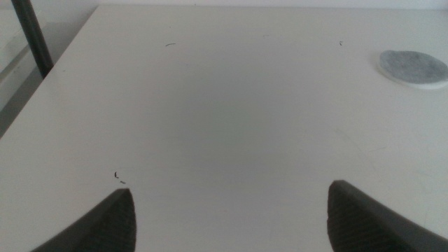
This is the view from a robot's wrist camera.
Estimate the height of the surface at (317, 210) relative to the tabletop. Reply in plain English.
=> Its height is 0 millimeters.
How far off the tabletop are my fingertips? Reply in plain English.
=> The tips are 114 millimeters up.
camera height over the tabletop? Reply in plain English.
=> It's 213 millimeters up.
